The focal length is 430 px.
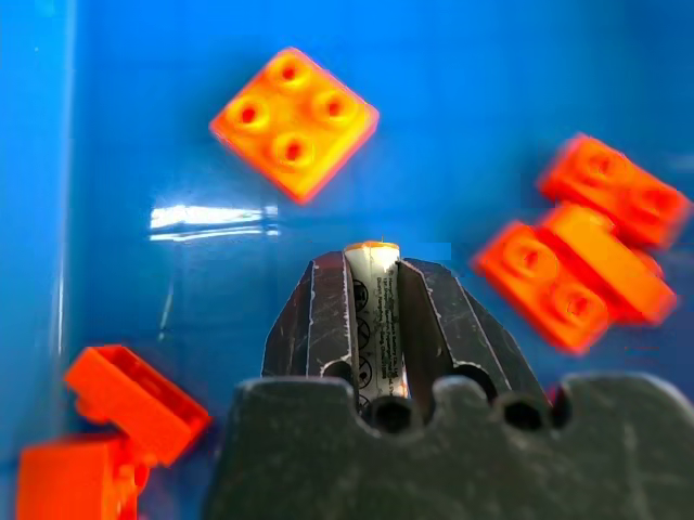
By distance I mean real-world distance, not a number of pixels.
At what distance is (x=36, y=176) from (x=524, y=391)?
0.409 feet

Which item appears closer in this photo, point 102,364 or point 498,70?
point 102,364

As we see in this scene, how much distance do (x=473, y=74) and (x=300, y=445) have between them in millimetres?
121

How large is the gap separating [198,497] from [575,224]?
0.113 m

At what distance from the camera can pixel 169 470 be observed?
0.103m

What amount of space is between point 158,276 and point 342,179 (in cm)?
5.6

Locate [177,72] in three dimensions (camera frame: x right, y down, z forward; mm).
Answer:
(-49, -56, 126)

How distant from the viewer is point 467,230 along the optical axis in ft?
0.383

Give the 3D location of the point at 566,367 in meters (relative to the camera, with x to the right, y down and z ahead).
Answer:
(0.058, 0.028, 0.108)

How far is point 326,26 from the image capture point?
0.433ft

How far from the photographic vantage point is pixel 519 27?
0.134m

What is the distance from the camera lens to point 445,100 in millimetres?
128

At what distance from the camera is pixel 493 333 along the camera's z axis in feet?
0.248

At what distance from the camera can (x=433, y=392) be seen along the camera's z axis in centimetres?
6.0

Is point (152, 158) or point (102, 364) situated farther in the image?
point (152, 158)

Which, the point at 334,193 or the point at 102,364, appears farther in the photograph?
the point at 334,193

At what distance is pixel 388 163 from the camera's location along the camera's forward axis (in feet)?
0.400

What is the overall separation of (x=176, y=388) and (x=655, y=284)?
0.118 metres

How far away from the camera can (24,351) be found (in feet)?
0.326

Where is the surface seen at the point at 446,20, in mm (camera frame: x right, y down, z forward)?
(33, -76, 134)

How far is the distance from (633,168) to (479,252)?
4.5cm
